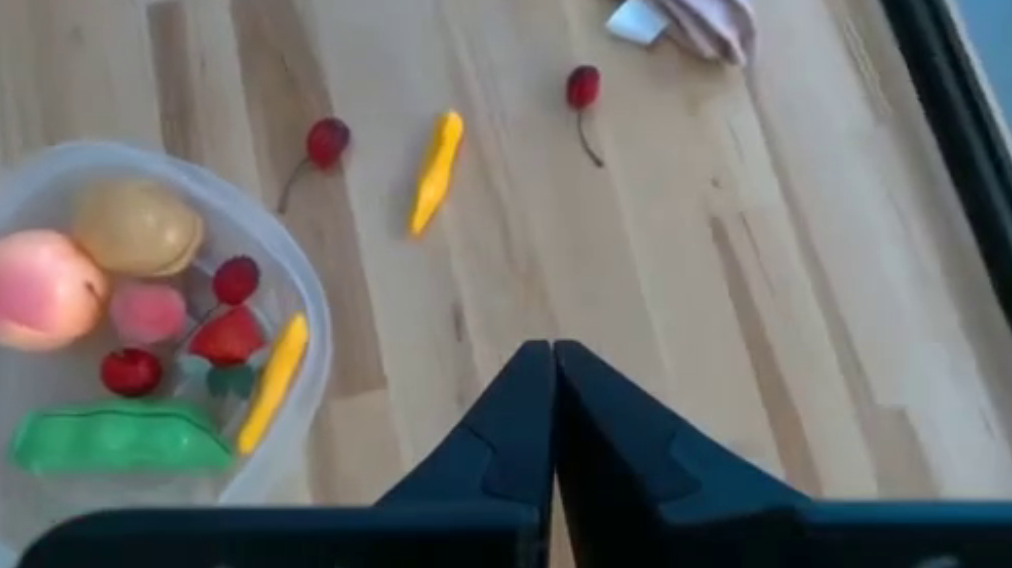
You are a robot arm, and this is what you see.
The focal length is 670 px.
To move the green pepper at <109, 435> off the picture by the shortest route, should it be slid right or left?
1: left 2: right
1: left
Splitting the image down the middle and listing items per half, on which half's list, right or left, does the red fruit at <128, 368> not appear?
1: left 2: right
2: right
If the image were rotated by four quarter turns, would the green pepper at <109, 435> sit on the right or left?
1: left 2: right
1: left
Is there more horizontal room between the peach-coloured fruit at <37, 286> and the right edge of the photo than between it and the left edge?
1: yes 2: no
1: yes
